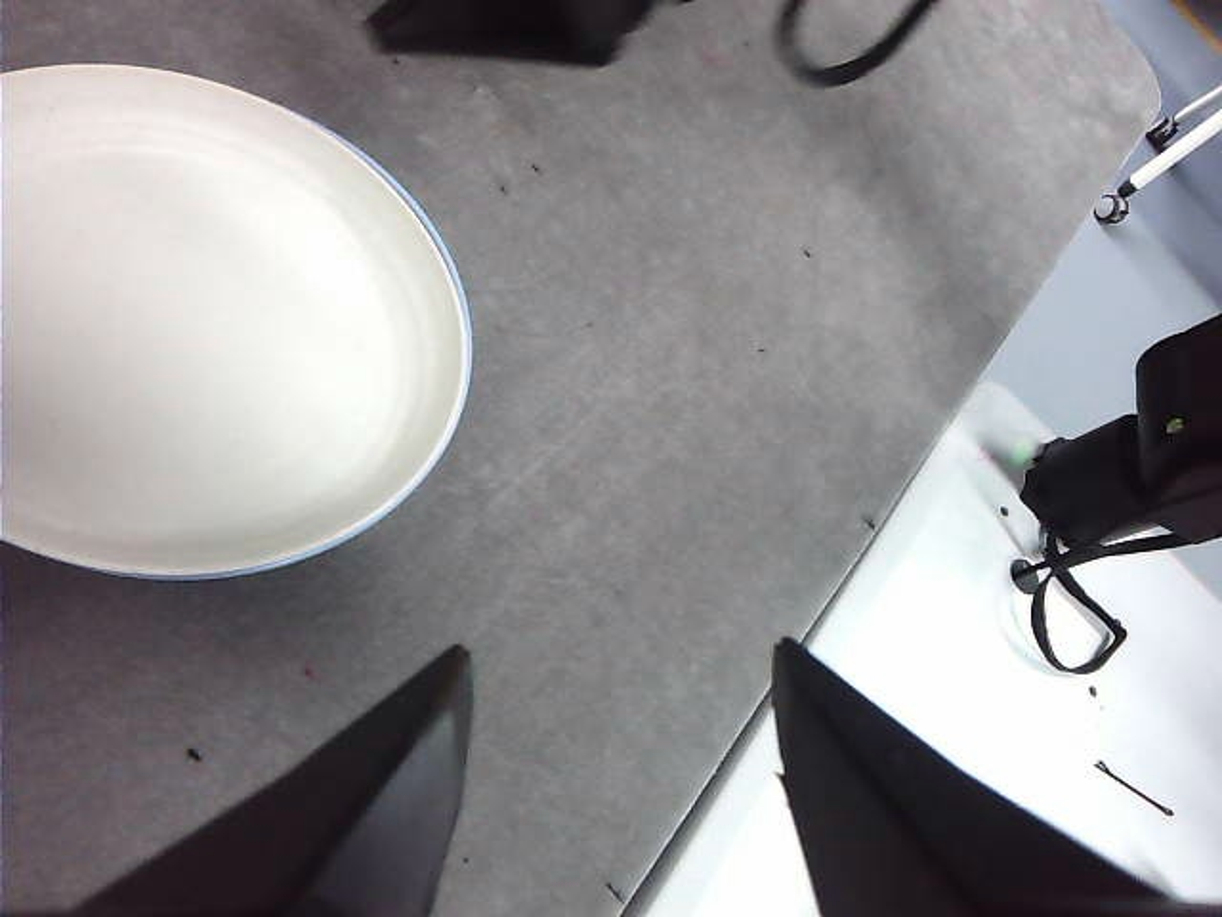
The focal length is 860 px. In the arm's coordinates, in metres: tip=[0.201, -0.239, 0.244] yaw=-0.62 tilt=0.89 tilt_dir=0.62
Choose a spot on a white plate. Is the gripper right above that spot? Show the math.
White plate: pixel (191, 316)
Going straight down, the gripper lands at: (393, 809)
Offset right in the image ≈ -0.096 m
Offset up in the image ≈ 0.162 m
Image right, in the arm's axes = (cos(yaw), sin(yaw)) = (cos(-0.62), sin(-0.62)) = (0.814, -0.581)
Image up, in the arm's axes = (-sin(yaw), cos(yaw)) = (0.581, 0.814)
Move = offset right · image right + offset up · image up = -0.096 · (0.814, -0.581) + 0.162 · (0.581, 0.814) = (0.016, 0.188) m
Target = tip + move = (0.201, -0.239) + (0.016, 0.188) = (0.217, -0.051) m
Distance to move = √(0.016² + 0.188²) = 0.189 m
Lined up (within 0.02 m)? 0.189 ≥ 0.02, so no
